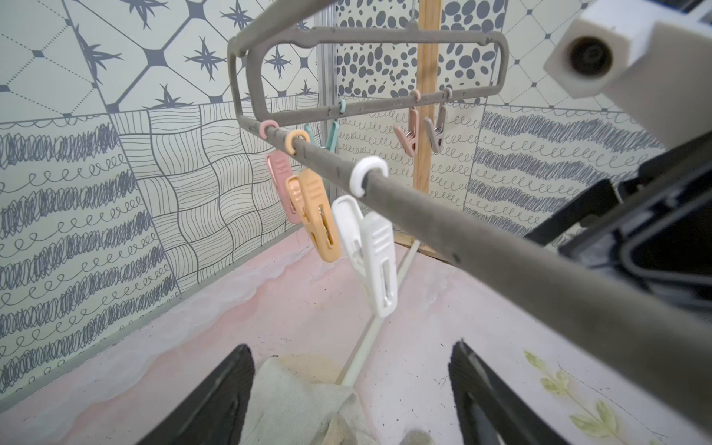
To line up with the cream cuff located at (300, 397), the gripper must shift left.
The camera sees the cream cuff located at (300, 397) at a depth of 245 millimeters.
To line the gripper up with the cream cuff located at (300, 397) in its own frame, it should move 49 millimeters left and 172 millimeters down.
